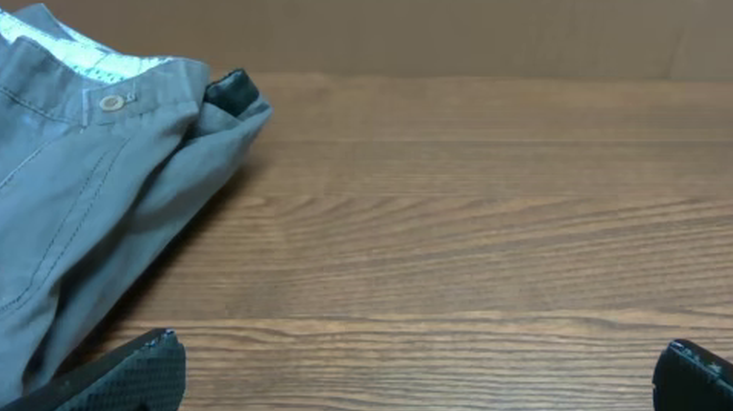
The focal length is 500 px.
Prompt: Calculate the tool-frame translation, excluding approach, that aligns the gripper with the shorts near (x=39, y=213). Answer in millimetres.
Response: Left 179 millimeters, down 42 millimeters.

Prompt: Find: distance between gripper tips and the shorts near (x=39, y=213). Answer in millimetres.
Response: Approx. 224 millimeters.

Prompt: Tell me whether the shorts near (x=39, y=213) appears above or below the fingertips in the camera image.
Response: Above.

